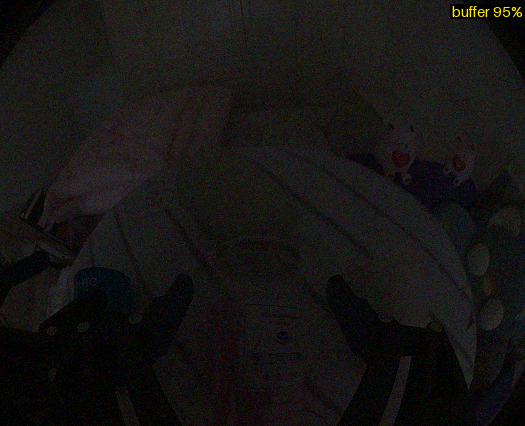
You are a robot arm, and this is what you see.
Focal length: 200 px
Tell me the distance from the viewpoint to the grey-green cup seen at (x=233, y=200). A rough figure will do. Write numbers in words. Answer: Fifteen centimetres
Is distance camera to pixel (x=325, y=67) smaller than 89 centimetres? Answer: No
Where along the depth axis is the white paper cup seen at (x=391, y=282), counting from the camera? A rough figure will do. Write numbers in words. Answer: Eleven centimetres
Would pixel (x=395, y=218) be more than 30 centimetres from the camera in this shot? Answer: No
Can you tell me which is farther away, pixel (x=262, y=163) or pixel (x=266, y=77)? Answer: Pixel (x=266, y=77)
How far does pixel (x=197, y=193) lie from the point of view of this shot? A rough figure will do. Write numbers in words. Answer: Sixteen centimetres
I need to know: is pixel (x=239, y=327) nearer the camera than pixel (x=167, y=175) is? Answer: Yes
